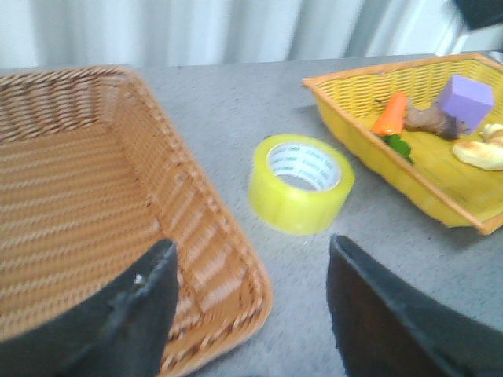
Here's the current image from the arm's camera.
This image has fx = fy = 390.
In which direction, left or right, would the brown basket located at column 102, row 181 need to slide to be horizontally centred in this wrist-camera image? right
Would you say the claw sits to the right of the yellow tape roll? no
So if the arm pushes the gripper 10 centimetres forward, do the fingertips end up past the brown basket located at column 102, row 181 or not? no
